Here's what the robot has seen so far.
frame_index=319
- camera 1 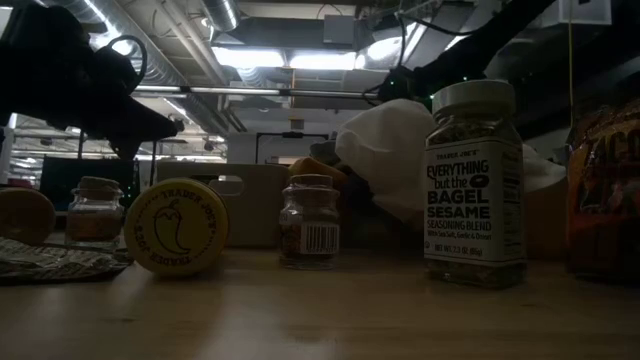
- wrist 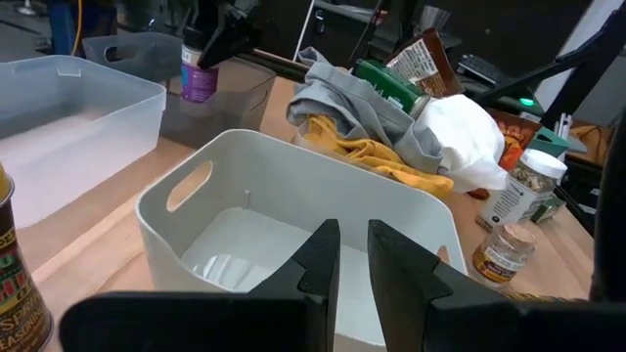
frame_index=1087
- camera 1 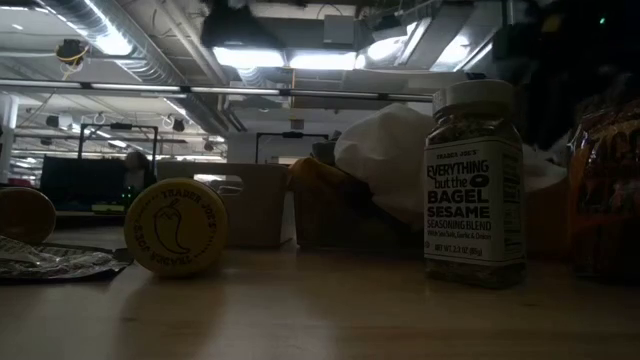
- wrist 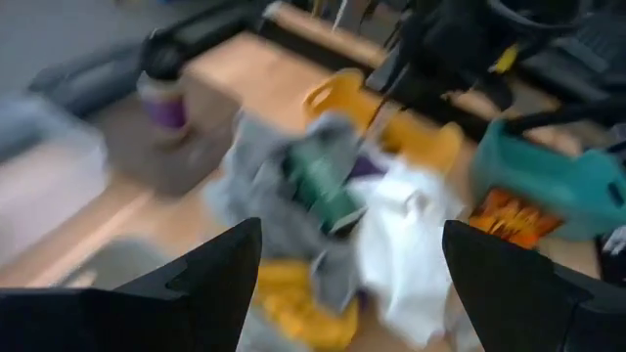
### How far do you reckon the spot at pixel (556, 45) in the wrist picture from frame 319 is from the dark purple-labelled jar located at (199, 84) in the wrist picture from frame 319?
188.9 centimetres

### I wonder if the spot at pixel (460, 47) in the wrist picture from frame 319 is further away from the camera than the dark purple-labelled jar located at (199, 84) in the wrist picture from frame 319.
Yep

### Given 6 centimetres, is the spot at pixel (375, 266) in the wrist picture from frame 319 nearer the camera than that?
Nope

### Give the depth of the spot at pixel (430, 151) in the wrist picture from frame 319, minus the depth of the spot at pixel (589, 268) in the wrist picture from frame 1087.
-15.1 centimetres

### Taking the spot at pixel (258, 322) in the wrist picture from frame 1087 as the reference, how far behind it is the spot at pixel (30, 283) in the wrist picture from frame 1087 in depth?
5.5 centimetres

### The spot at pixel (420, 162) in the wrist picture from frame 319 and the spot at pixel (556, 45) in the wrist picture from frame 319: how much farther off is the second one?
130.1 centimetres

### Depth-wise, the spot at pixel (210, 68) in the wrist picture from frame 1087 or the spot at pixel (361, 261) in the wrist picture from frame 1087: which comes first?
The spot at pixel (361, 261) in the wrist picture from frame 1087

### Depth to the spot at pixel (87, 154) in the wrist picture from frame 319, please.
26.1 centimetres

